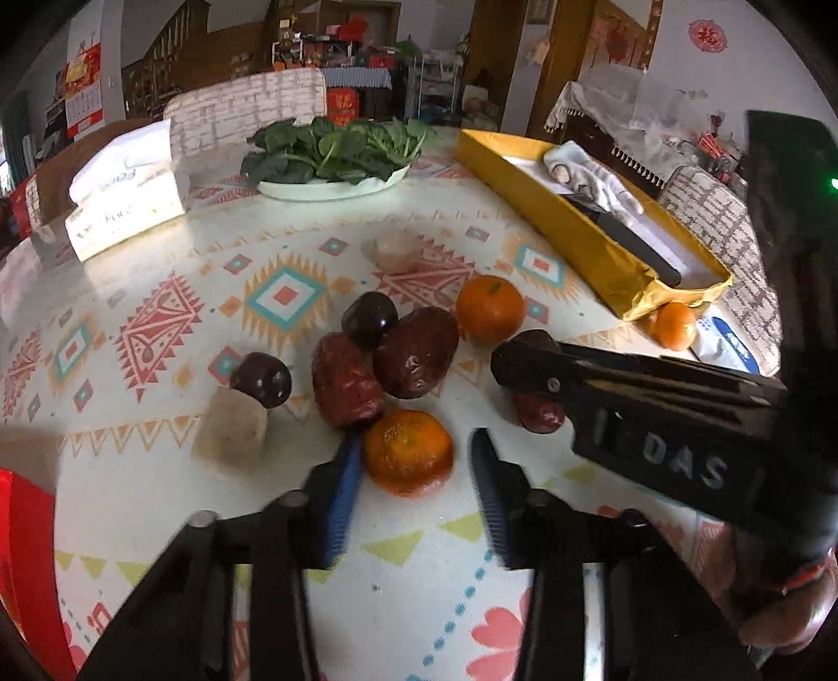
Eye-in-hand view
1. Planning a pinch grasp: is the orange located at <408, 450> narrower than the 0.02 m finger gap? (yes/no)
No
